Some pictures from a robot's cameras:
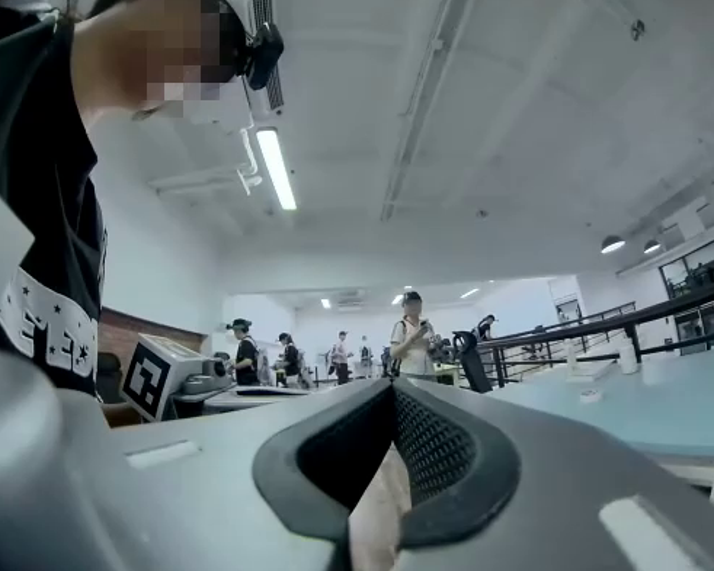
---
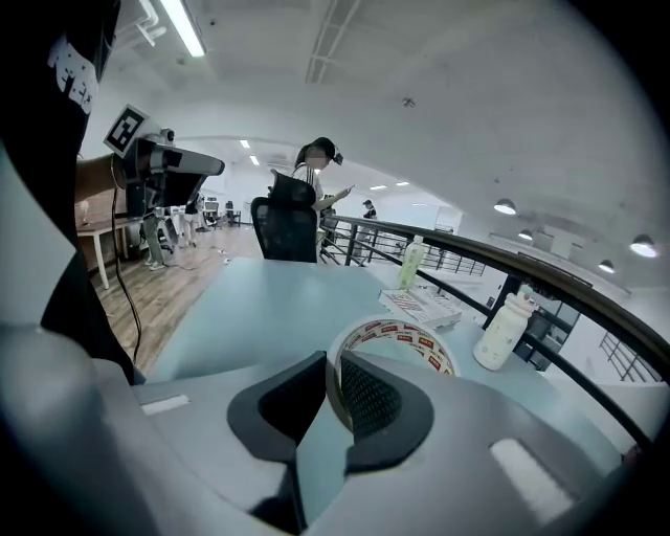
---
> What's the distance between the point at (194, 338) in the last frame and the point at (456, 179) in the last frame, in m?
approximately 5.20m
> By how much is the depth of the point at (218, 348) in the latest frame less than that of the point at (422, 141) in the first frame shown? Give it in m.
2.26m
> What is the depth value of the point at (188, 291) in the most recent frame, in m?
approximately 1.49m
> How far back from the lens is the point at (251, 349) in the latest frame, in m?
approximately 0.23m
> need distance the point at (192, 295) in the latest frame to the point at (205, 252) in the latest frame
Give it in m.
approximately 1.76m
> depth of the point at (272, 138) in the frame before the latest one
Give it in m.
approximately 1.69m
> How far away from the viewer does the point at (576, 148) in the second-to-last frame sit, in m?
approximately 2.11m
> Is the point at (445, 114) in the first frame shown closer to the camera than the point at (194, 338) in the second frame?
nope
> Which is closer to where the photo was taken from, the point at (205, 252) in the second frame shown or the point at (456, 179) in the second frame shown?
the point at (205, 252) in the second frame shown
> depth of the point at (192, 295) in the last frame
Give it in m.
approximately 1.44m
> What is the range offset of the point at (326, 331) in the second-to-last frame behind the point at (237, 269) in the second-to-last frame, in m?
approximately 2.19m
